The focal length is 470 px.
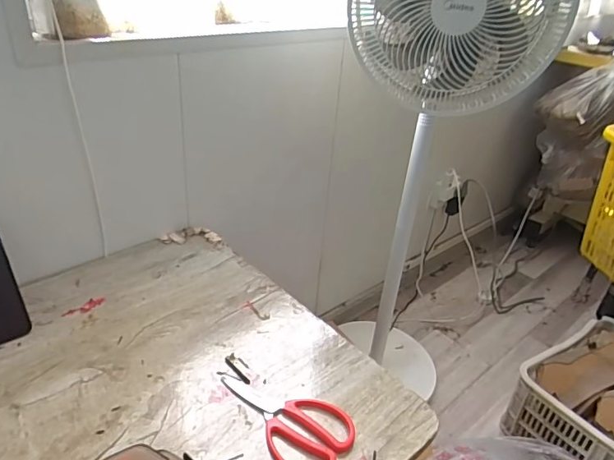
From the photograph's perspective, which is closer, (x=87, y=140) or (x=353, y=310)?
(x=87, y=140)

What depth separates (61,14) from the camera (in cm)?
67.7

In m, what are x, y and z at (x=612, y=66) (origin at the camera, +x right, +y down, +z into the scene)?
(1.075, -0.574, 1.682)

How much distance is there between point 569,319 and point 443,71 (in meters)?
1.297

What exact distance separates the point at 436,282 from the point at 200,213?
121.0 cm

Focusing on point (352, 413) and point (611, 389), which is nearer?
point (352, 413)

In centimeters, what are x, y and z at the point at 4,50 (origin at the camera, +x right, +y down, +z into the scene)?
(-41.1, -24.4, 63.0)

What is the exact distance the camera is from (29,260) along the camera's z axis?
0.753 m

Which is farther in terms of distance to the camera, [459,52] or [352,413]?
[459,52]

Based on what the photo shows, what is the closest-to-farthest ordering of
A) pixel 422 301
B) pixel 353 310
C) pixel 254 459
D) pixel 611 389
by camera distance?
1. pixel 254 459
2. pixel 611 389
3. pixel 353 310
4. pixel 422 301

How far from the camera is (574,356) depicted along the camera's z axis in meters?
1.203

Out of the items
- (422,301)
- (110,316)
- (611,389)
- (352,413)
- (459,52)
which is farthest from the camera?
(422,301)

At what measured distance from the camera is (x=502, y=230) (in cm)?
231.3

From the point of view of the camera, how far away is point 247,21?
3.226 ft

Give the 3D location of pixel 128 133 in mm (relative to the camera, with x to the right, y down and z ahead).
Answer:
(-310, -167, 808)

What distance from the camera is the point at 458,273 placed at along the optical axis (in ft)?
6.391

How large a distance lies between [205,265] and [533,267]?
1.619m

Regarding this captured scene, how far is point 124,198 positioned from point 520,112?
61.51 inches

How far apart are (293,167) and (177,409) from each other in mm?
737

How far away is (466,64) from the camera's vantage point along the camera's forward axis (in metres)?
0.812

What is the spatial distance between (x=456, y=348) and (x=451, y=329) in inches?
3.09

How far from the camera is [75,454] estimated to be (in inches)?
20.61

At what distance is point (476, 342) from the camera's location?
156.7 centimetres
